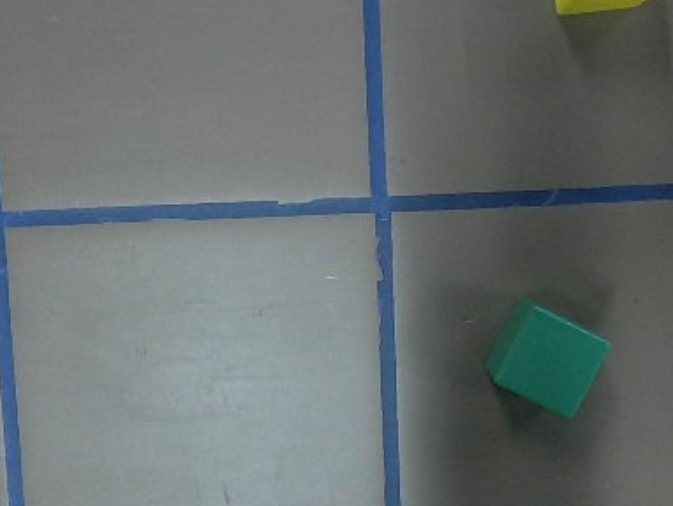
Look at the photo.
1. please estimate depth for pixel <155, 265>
0.510 m
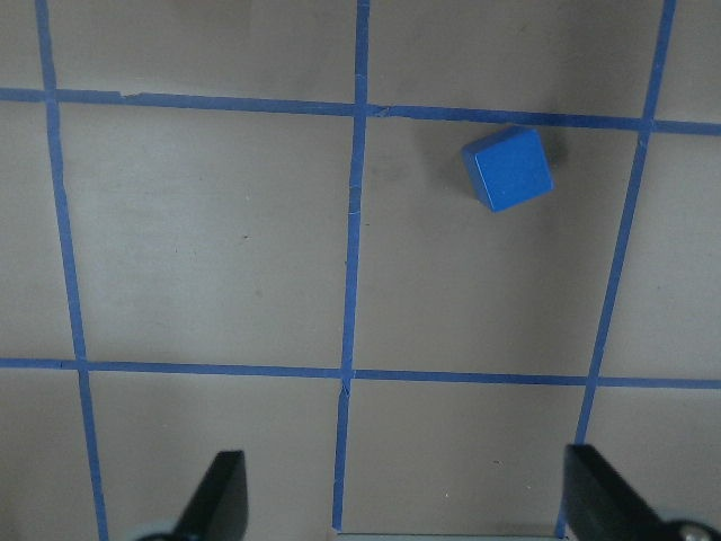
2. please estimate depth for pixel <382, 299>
0.472 m
